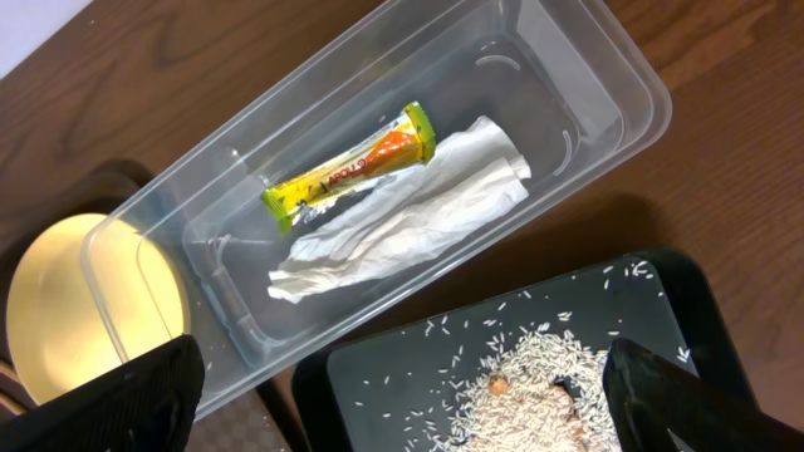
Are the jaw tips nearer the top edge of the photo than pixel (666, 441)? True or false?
True.

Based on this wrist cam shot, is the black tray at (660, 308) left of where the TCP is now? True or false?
False.

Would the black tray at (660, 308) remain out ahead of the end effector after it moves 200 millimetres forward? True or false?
False.

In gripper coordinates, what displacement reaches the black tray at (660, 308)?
173 millimetres to the right, 91 millimetres down, 151 millimetres forward.

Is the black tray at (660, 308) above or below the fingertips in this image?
Above.

